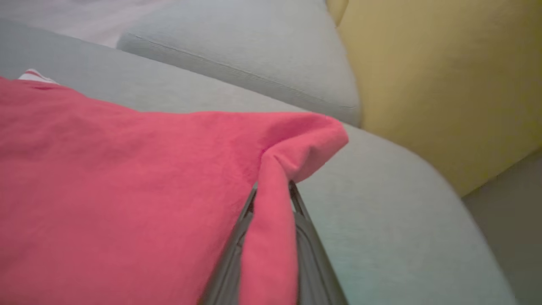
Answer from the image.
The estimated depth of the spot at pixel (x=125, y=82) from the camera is 8.4 inches.
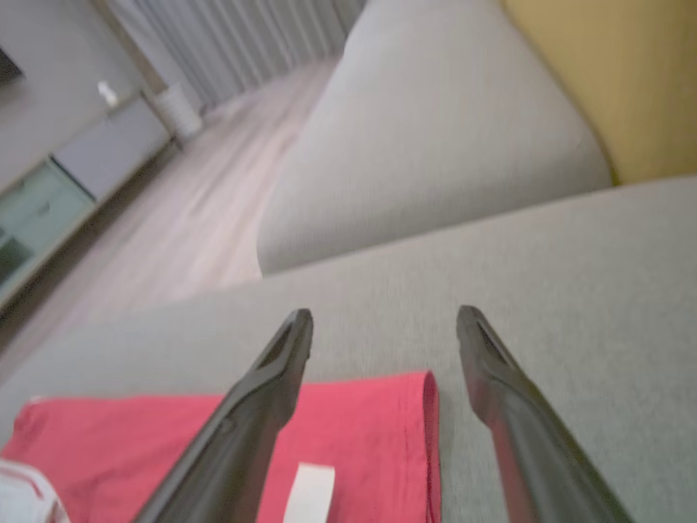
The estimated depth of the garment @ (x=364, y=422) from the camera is 9.0 inches.
